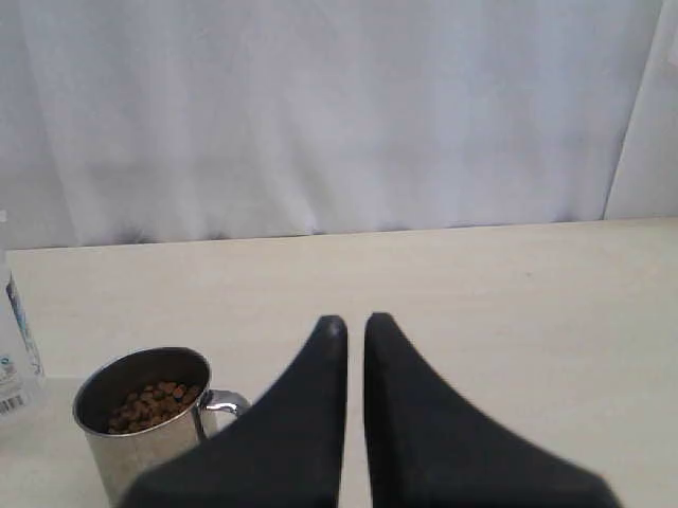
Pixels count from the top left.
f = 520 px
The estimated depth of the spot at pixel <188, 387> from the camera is 37.5 centimetres.
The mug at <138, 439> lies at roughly 30.4 centimetres from the camera.
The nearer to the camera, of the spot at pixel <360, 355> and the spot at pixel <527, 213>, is the spot at pixel <360, 355>.
